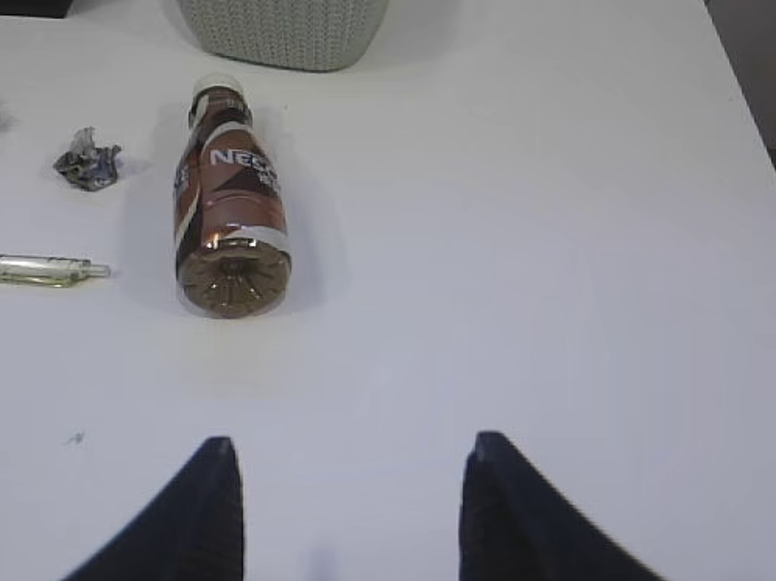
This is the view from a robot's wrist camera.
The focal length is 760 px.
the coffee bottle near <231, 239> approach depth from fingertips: 0.243 meters.
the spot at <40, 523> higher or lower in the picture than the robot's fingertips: Lower.
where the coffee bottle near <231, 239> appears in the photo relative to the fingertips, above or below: Above.
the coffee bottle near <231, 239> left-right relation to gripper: Left.
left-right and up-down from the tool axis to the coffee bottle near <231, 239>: Left 0.052 meters, then down 0.052 meters.
